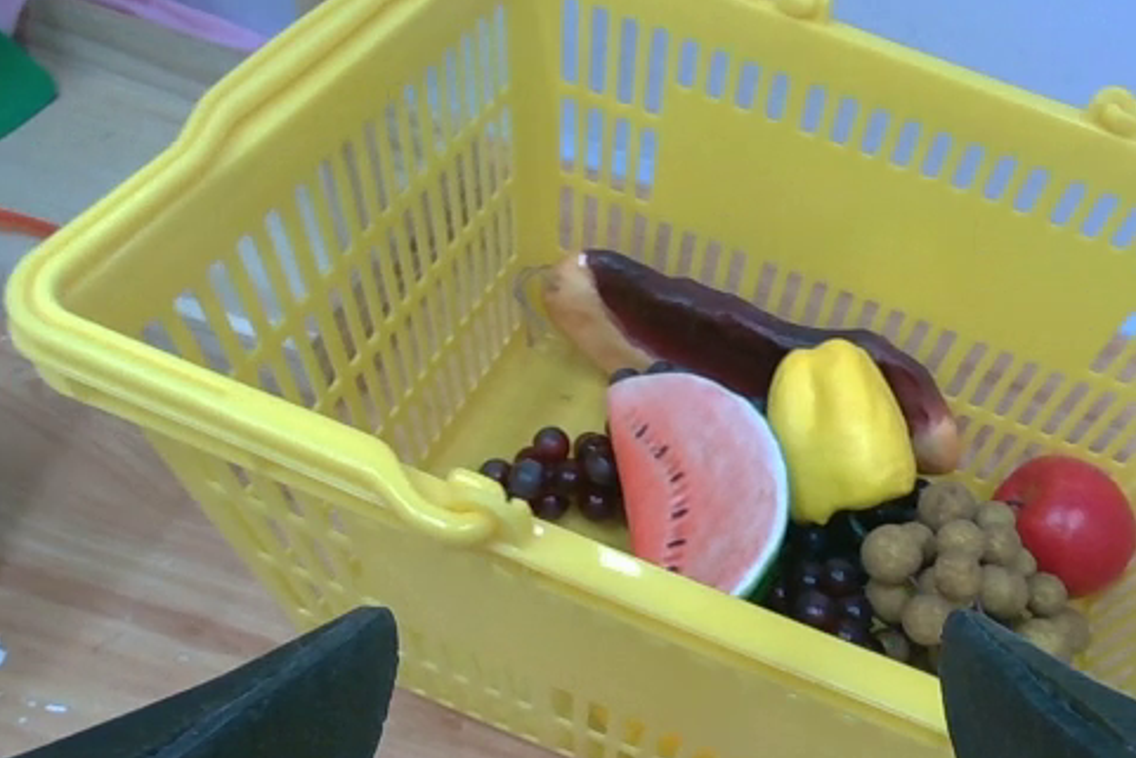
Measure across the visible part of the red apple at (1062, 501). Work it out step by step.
True size ≈ 7.7 cm
Endpoints: (1034, 459), (1114, 579)
Apparent size = sqrt((1114 - 1034)^2 + (579 - 459)^2) = 144 px
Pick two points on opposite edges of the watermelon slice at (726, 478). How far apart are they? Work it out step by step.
True size ≈ 7.9 cm
Endpoints: (624, 498), (784, 468)
Apparent size = sqrt((784 - 624)^2 + (498 - 468)^2) = 163 px
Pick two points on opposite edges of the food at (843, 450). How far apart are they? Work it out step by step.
True size ≈ 8.5 cm
Endpoints: (818, 349), (859, 509)
Apparent size = sqrt((859 - 818)^2 + (509 - 349)^2) = 165 px
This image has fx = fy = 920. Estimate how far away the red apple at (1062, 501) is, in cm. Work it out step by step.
Depth = focal length * true size / apparent size = 920 * 7.7 / 144 = 49.2 cm
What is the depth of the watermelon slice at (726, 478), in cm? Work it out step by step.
Depth = focal length * true size / apparent size = 920 * 7.9 / 163 = 44.6 cm
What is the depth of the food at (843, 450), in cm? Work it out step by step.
Depth = focal length * true size / apparent size = 920 * 8.5 / 165 = 47.4 cm
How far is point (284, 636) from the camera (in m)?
0.454
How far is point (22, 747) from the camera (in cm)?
40.3
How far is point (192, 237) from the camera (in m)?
0.290
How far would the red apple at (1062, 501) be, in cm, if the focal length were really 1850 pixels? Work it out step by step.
Depth = focal length * true size / apparent size = 1850 * 7.7 / 144 = 98.9 cm
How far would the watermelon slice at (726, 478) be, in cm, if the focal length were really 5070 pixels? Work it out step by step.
Depth = focal length * true size / apparent size = 5070 * 7.9 / 163 = 245.7 cm
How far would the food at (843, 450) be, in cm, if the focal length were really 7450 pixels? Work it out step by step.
Depth = focal length * true size / apparent size = 7450 * 8.5 / 165 = 383.8 cm
